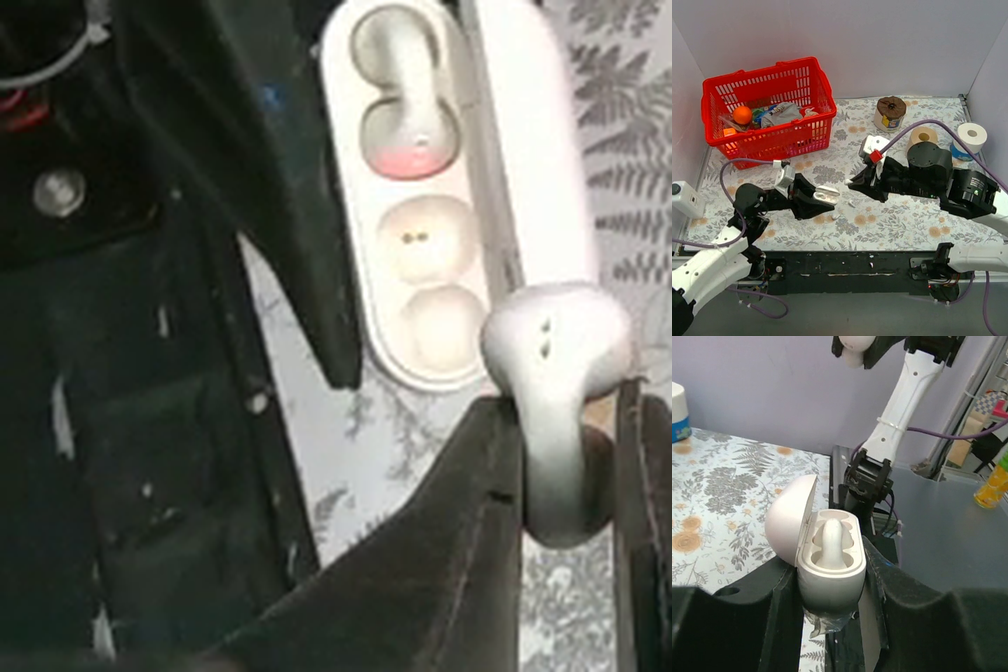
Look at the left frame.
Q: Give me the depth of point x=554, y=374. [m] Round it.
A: Point x=554, y=374 is at a depth of 0.15 m.
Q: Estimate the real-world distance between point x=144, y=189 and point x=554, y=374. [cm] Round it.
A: As the crow flies, point x=144, y=189 to point x=554, y=374 is 42 cm.
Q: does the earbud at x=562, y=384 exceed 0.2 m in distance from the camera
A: no
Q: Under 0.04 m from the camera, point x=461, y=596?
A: no
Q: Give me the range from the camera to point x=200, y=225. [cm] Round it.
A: Relative to the camera, point x=200, y=225 sits at a depth of 55 cm.
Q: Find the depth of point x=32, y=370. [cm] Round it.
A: From the viewpoint of this photo, point x=32, y=370 is 54 cm away.
